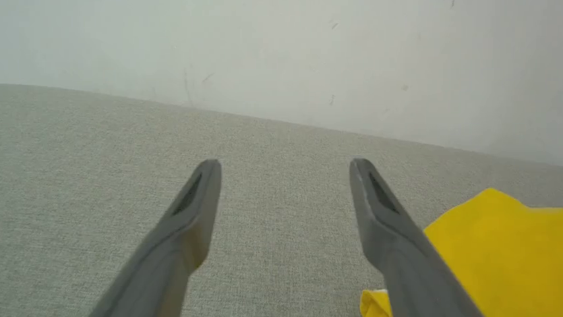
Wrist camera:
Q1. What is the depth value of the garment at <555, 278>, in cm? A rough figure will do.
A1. about 20 cm

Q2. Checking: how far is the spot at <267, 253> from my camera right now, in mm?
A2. about 248 mm

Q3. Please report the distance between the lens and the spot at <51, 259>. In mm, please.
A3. about 223 mm

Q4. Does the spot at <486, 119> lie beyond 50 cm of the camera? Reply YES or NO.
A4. YES

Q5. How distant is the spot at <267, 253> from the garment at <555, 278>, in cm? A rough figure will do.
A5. about 18 cm

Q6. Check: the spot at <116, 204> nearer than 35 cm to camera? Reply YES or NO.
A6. YES

